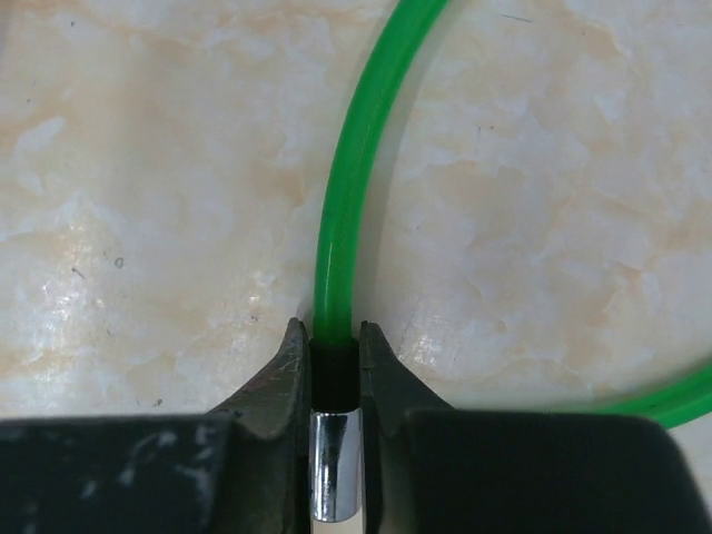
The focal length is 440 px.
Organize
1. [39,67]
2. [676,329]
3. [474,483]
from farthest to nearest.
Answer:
1. [676,329]
2. [39,67]
3. [474,483]

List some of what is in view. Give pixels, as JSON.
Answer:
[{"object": "green cable", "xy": [339, 223]}]

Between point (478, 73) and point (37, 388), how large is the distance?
0.184 meters

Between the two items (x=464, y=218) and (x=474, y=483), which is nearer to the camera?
(x=474, y=483)

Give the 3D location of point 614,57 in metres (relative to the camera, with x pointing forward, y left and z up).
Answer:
(0.144, -0.087, 0.072)

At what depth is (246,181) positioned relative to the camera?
14.3 cm

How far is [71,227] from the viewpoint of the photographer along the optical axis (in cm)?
14.3

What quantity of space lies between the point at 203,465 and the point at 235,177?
0.122 m

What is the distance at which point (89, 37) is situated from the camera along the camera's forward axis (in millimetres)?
136

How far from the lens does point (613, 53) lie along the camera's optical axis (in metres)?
0.144

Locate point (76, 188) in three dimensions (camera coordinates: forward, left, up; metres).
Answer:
(0.141, 0.092, 0.027)

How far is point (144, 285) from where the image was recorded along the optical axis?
146 mm

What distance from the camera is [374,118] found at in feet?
0.450

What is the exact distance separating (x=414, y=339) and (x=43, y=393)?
130 millimetres

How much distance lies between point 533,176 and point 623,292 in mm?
53

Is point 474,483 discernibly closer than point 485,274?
Yes

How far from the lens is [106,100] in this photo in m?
0.138

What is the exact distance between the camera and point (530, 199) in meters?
0.148
